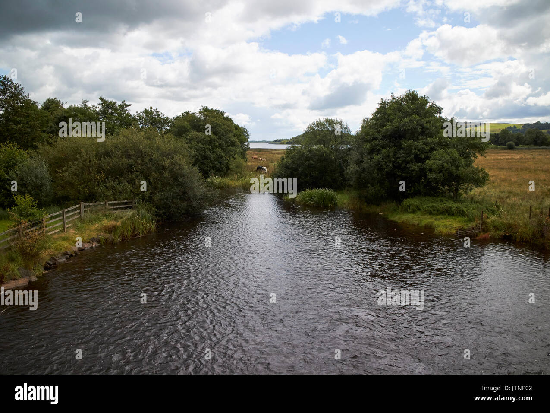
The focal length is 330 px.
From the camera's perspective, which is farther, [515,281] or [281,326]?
[515,281]

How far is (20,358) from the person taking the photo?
989cm

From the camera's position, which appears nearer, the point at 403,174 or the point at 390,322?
the point at 390,322

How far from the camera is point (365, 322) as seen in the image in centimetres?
1233

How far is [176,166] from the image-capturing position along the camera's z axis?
29474 millimetres

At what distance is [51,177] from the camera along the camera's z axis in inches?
1072

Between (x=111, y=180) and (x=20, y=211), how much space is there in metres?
9.84

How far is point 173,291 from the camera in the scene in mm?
14932

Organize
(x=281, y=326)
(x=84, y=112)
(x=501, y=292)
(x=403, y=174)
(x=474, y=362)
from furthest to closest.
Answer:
(x=84, y=112) > (x=403, y=174) > (x=501, y=292) > (x=281, y=326) > (x=474, y=362)

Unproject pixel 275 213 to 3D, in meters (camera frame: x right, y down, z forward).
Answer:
(0.04, 0.76, 35.06)

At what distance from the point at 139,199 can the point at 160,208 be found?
2.01 metres

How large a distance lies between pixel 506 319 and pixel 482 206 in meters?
16.5

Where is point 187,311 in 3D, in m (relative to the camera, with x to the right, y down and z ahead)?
(-3.50, 4.18, 13.09)

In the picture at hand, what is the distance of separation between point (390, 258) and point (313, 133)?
31.8 m

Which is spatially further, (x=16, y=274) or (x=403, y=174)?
(x=403, y=174)

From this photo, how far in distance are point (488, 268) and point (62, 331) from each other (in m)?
19.8

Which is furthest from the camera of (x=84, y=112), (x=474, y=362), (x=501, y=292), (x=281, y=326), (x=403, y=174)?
(x=84, y=112)

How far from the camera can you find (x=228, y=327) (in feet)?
39.1

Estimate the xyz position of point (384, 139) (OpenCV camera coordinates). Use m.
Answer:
(10.96, -6.70, 32.99)

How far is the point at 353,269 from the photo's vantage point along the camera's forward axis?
18.1 metres

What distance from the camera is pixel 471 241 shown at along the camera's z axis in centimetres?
2264

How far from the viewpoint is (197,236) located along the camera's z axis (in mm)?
25316

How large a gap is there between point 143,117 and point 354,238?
49.5 metres
